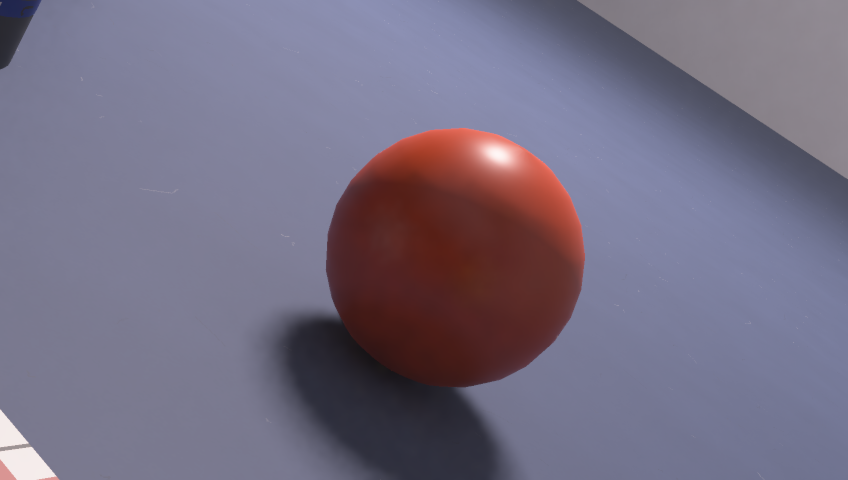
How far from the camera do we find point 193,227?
0.269m

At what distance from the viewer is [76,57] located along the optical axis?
332mm

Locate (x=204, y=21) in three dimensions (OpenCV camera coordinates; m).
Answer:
(-0.087, -0.087, 0.464)

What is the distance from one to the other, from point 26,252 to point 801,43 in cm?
326.1

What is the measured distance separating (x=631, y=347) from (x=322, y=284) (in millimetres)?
145

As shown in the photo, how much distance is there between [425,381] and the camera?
0.249 m

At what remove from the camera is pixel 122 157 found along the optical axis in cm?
28.3

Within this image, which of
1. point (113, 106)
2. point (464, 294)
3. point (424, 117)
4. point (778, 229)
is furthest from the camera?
point (778, 229)

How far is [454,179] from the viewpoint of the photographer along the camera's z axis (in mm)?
234

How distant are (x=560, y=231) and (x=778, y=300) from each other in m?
0.448

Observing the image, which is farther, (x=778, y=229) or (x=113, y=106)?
(x=778, y=229)

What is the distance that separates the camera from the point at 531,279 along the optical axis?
9.19 inches

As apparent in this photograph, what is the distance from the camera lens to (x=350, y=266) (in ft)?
0.786

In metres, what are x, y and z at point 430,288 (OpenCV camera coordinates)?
(0.001, 0.010, 0.230)

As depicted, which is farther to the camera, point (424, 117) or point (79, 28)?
point (424, 117)

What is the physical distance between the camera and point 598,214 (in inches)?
22.64

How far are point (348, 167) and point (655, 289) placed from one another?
167 millimetres

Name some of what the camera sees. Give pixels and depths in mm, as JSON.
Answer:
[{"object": "ball", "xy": [455, 257], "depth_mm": 229}]
